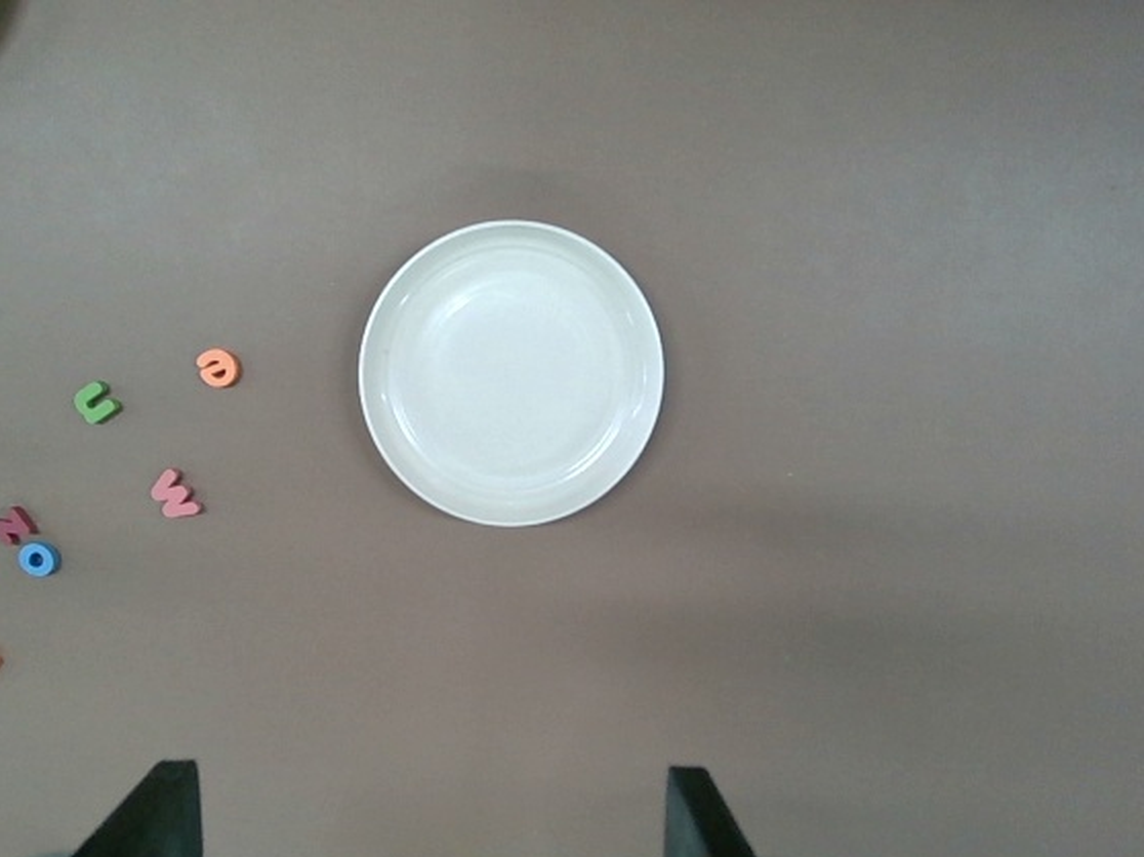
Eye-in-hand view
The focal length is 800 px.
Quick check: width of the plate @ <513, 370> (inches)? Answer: 7.8
